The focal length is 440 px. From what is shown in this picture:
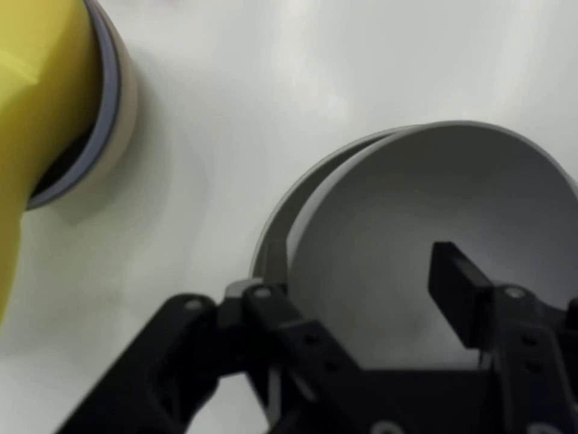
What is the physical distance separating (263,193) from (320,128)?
0.062 m

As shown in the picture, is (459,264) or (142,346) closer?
(142,346)

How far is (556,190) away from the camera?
234 mm

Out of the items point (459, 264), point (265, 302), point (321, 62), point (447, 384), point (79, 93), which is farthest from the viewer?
point (321, 62)

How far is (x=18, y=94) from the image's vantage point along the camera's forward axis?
0.197 meters

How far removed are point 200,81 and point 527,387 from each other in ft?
0.969

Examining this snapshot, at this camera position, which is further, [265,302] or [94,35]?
[94,35]

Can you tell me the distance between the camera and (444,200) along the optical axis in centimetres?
26.4

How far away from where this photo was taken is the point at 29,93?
0.200 metres

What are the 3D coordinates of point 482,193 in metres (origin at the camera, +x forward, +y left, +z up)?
(0.256, -0.111, 0.013)

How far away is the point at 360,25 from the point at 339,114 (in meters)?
0.064

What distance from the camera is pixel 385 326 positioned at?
0.284m

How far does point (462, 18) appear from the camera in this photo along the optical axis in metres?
0.305

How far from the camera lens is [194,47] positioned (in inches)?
12.71

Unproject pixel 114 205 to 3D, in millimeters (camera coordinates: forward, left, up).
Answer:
(331, 132, 8)

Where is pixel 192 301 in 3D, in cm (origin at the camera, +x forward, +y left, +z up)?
(11.5, 2.5, -2.2)

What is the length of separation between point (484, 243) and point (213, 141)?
19.5 cm

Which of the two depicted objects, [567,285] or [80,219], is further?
[80,219]

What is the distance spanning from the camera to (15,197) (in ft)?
0.722

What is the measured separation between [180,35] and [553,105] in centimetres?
26.4

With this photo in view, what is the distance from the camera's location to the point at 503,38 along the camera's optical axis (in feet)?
0.994

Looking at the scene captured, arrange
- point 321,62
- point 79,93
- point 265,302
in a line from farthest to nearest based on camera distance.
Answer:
1. point 321,62
2. point 79,93
3. point 265,302

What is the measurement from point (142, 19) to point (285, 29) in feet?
0.349
